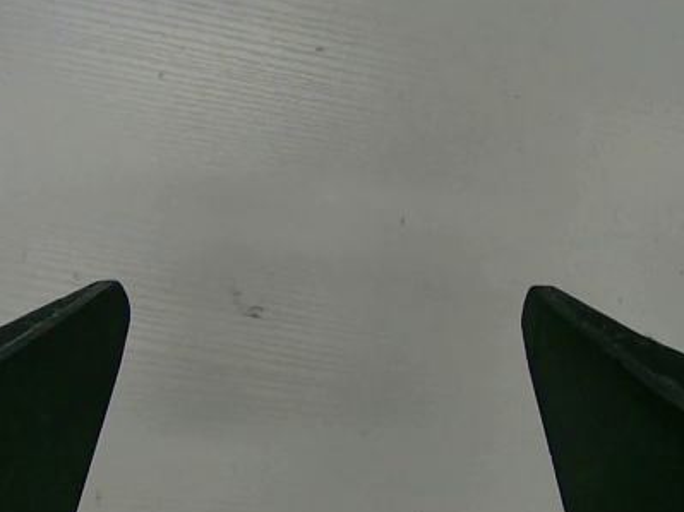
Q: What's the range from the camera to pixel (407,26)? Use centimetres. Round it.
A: approx. 32 cm
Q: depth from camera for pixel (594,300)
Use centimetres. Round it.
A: approx. 36 cm
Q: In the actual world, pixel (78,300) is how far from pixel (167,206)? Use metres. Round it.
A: approx. 0.19 m
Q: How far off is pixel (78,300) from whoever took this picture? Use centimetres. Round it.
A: approx. 13 cm
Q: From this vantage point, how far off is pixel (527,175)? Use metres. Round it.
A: approx. 0.34 m
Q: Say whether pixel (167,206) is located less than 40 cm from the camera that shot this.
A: yes
